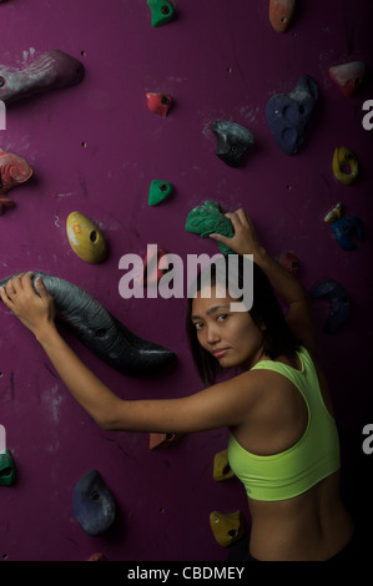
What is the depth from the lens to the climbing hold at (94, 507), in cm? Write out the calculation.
Edges: (94, 469), (94, 536)
Actual size parallel to the image plane ≈ 14.7 cm
Size in the image = 536 - 469 = 67 px
Focal length ≈ 590 px
Distance from the camera = focal length · actual size / size in the image = 590 · 14.7 / 67 = 129.4 cm
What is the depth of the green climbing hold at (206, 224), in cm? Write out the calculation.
Edges: (185, 222), (234, 252)
Actual size parallel to the image plane ≈ 13.6 cm
Size in the image = √((234 - 185)² + (252 - 222)²) = 57 px
Distance from the camera = focal length · actual size / size in the image = 590 · 13.6 / 57 = 140.8 cm
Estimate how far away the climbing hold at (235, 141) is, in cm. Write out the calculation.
Edges: (233, 122), (233, 167)
Actual size parallel to the image plane ≈ 11.1 cm
Size in the image = 167 - 122 = 45 px
Distance from the camera = focal length · actual size / size in the image = 590 · 11.1 / 45 = 145.5 cm
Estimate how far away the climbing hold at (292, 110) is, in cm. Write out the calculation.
Edges: (310, 76), (283, 152)
Actual size parallel to the image plane ≈ 21.1 cm
Size in the image = √((310 - 283)² + (152 - 76)²) = 81 px
Distance from the camera = focal length · actual size / size in the image = 590 · 21.1 / 81 = 153.7 cm
